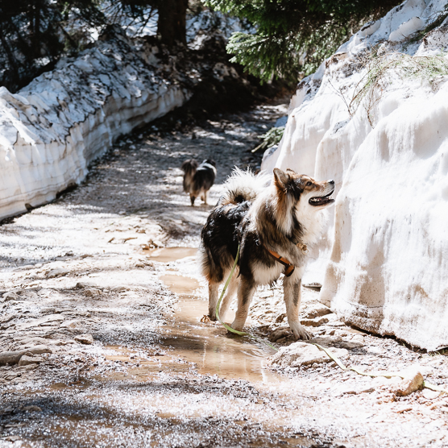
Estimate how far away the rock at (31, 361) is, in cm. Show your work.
Edges: (19, 361), (44, 360)
True size ≈ 18.0 cm
Size in the image = sqrt((44 - 19)^2 + (361 - 360)^2) = 25 px
Focal length ≈ 520 px
Depth = focal length * true size / size in the image = 520 * 18.0 / 25 = 374.4 cm
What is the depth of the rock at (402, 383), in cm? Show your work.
Edges: (388, 389), (421, 374)
True size ≈ 24.8 cm
Size in the image = sqrt((421 - 388)^2 + (389 - 374)^2) = 36 px
Depth = focal length * true size / size in the image = 520 * 24.8 / 36 = 358.2 cm
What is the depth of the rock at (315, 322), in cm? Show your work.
Edges: (300, 322), (328, 320)
True size ≈ 30.1 cm
Size in the image = sqrt((328 - 300)^2 + (322 - 320)^2) = 28 px
Depth = focal length * true size / size in the image = 520 * 30.1 / 28 = 559.0 cm
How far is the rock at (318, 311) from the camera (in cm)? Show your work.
Edges: (301, 316), (329, 308)
True size ≈ 31.6 cm
Size in the image = sqrt((329 - 301)^2 + (316 - 308)^2) = 29 px
Depth = focal length * true size / size in the image = 520 * 31.6 / 29 = 566.6 cm
